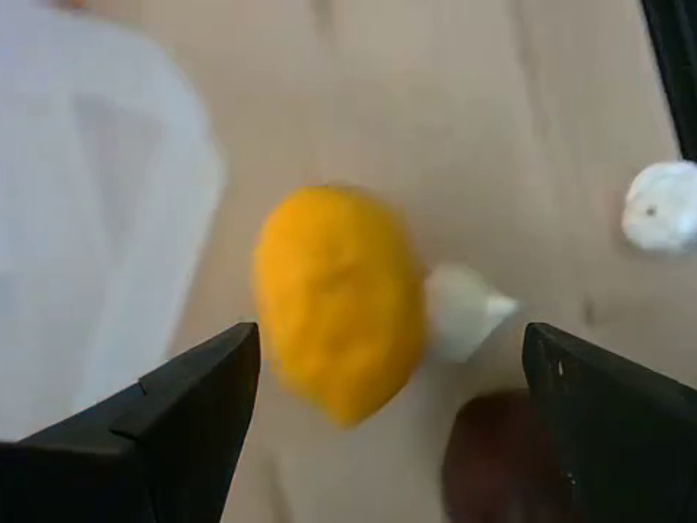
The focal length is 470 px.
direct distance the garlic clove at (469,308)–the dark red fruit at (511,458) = 0.058 m
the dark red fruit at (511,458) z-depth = 0.144 m
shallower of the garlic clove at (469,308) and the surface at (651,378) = the surface at (651,378)
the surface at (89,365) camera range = 0.186 m
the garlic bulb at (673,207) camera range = 0.158 m
